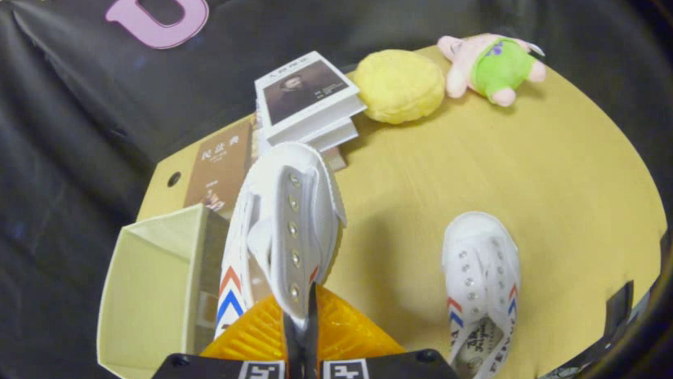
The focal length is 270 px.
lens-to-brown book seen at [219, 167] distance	52 centimeters
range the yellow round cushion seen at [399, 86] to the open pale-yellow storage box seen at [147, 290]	54 centimeters
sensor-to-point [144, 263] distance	32 centimeters
